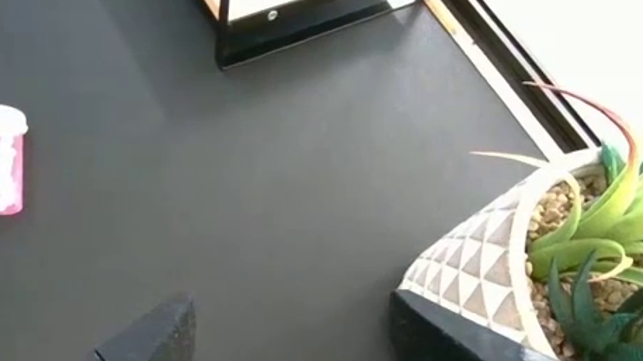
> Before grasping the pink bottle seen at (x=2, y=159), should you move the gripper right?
no
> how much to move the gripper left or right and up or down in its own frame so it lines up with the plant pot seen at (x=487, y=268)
Right by 82 millimetres; down by 21 millimetres.
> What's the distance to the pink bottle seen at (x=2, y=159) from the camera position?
272 millimetres.
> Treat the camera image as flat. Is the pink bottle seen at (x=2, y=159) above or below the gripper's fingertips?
Above.
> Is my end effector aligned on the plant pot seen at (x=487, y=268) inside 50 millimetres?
no
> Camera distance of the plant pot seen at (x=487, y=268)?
186 millimetres.
